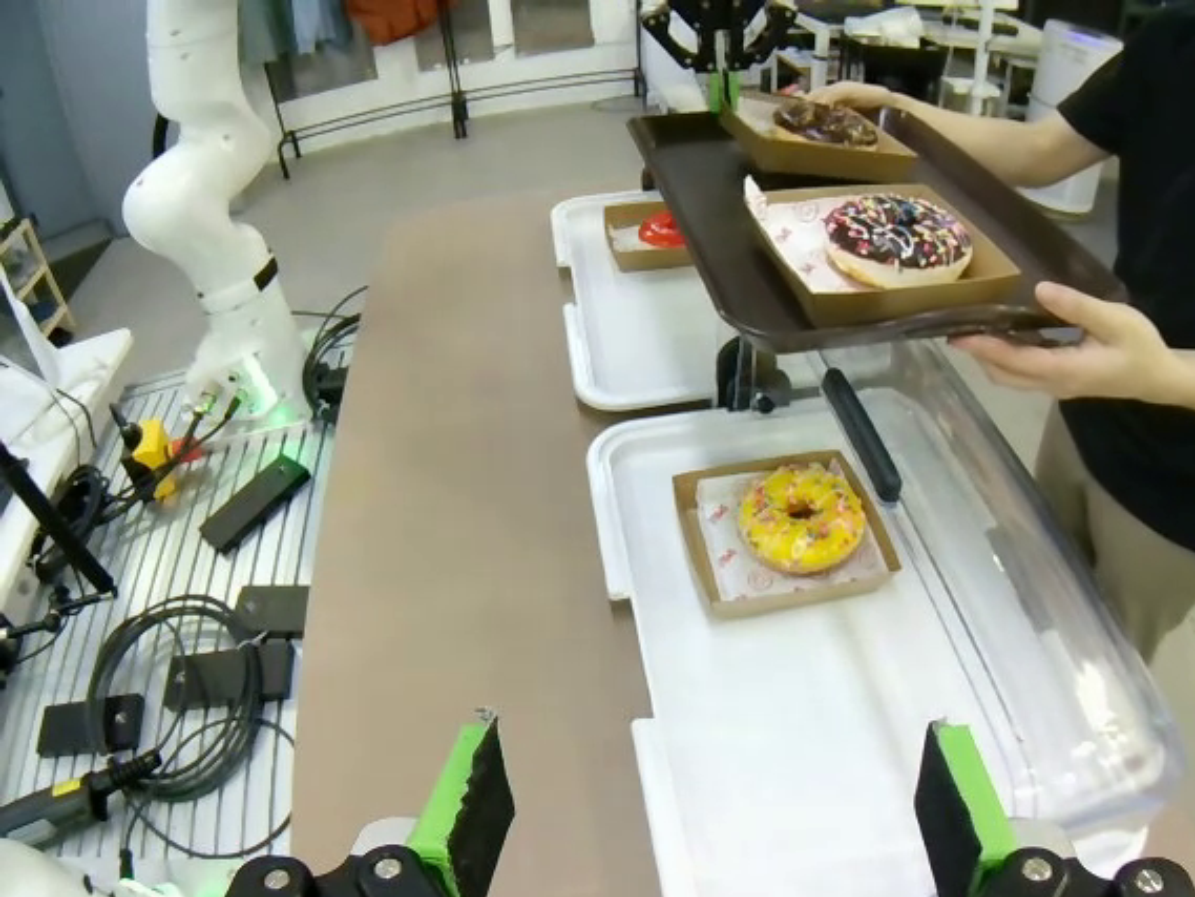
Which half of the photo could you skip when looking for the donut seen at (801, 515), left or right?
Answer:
left
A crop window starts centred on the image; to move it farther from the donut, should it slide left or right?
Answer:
left
